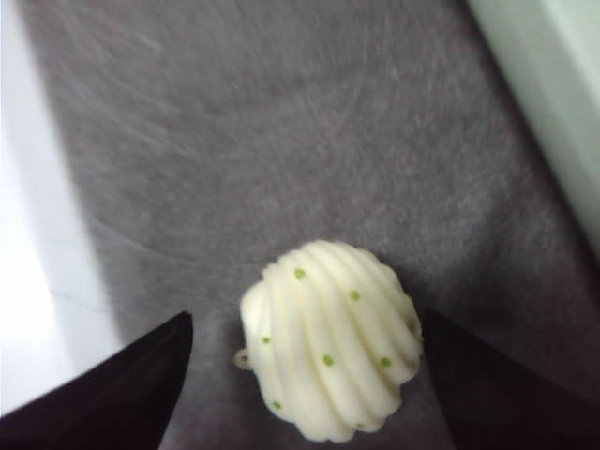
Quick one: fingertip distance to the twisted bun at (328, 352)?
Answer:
Estimated at 16 millimetres.
